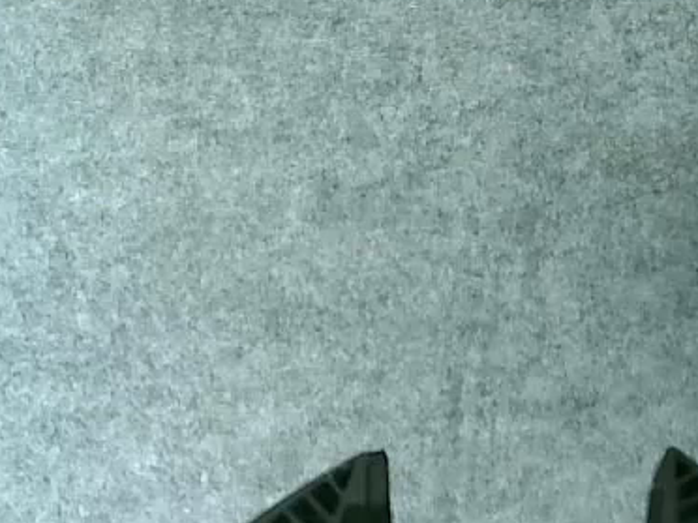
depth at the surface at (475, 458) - 278 millimetres.
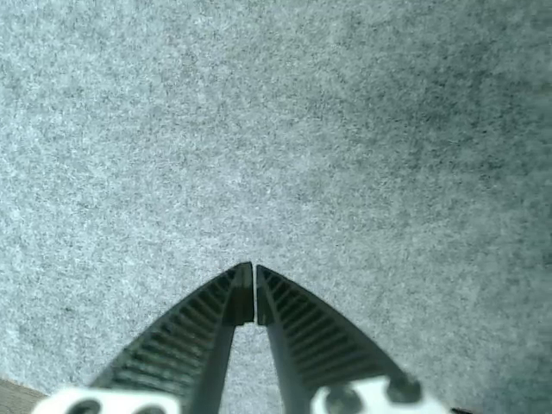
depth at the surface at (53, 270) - 287 millimetres.
